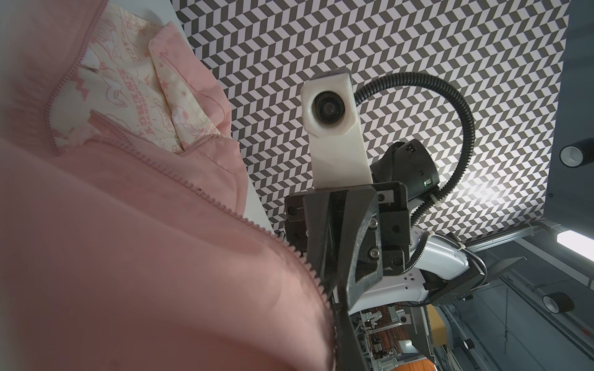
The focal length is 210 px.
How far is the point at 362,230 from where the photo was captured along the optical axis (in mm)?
124

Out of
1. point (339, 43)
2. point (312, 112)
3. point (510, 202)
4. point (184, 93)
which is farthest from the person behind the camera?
point (510, 202)

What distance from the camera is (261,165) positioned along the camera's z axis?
637 mm

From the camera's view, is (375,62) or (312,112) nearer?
(312,112)

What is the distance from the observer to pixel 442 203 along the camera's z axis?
2.270 ft

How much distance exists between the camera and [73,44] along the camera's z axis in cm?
20.1

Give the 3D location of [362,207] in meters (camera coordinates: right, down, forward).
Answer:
(0.028, 0.003, 0.132)

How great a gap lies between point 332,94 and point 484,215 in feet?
2.601

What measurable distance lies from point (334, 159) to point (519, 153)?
0.753m

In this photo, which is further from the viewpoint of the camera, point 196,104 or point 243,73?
point 243,73

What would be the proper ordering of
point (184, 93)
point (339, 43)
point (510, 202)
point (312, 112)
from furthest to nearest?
point (510, 202), point (339, 43), point (184, 93), point (312, 112)

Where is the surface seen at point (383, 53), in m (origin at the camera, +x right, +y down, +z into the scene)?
(0.166, -0.355, 0.525)

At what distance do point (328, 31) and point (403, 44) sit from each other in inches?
7.47

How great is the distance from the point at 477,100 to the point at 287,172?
56.3cm

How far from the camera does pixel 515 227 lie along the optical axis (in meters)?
0.711

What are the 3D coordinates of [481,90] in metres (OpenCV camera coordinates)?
(0.437, -0.285, 0.557)

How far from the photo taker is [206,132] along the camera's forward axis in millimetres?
366

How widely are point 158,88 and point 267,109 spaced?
11.75 inches

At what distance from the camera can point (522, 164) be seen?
629mm

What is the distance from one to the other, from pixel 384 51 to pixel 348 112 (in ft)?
1.660

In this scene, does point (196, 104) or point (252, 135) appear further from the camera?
point (252, 135)

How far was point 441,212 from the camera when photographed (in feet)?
2.311

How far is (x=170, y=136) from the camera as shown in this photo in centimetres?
30.4
